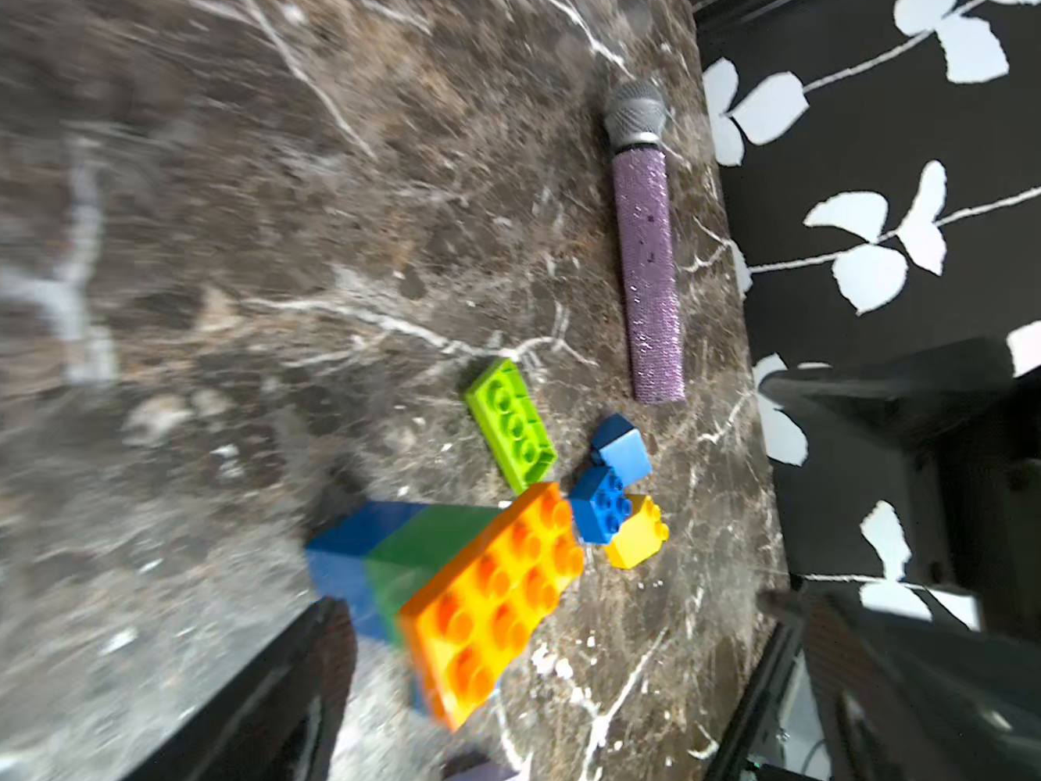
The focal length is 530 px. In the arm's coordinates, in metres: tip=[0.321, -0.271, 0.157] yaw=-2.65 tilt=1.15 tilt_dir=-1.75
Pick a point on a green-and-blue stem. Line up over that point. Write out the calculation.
Green-and-blue stem: at (394, 553)
Where the gripper would land: (225, 570)
Offset right in the image ≈ 0.028 m
Offset up in the image ≈ 0.004 m
Image right, in the arm's axes = (cos(yaw), sin(yaw)) = (cos(-2.65), sin(-2.65)) = (-0.882, -0.472)
Image up, in the arm's axes = (-sin(yaw), cos(yaw)) = (0.472, -0.882)
Move = offset right × image right + offset up × image up = 0.028 × (-0.882, -0.472) + 0.004 × (0.472, -0.882) = (-0.023, -0.017) m
Goal = tip + move = (0.321, -0.271) + (-0.023, -0.017) = (0.298, -0.288) m
Distance to move = √((-0.023)² + (-0.017)²) = 0.029 m
Lined up before moving (within 0.02 m)? 0.029 ≥ 0.02, so no
